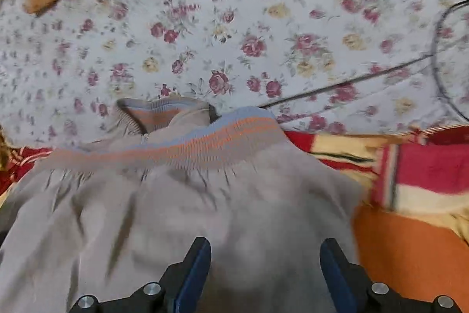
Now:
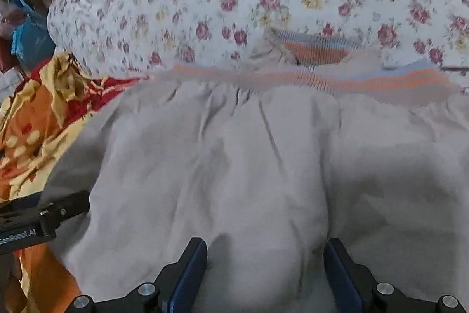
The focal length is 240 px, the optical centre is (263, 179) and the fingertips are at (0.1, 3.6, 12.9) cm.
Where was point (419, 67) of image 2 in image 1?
[237, 117]
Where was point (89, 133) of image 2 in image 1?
[3, 217]
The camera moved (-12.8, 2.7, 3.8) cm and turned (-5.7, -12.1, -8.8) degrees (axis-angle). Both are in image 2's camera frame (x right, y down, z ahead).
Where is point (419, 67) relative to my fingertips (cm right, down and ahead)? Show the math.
In image 1: (237, 117)
Lens distortion: too large to triangulate
Depth by eye ≈ 18.5 cm
Right of the camera ≈ 15.9 cm
Down from the camera ≈ -11.4 cm
Offset = (right, down, depth) - fingertips = (15.9, -11.4, 18.5) - (0.1, 3.6, 12.9) = (15.8, -15.0, 5.6) cm
Would the fingertips close on that exact spot? no
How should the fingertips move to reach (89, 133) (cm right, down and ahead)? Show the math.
In image 1: (3, 217)
Lens distortion: too large to triangulate
Depth by eye ≈ 19.6 cm
Right of the camera ≈ -17.9 cm
Down from the camera ≈ -4.8 cm
Offset = (right, down, depth) - fingertips = (-17.9, -4.8, 19.6) - (0.1, 3.6, 12.9) = (-18.0, -8.4, 6.7) cm
Would the fingertips close on that exact spot? no
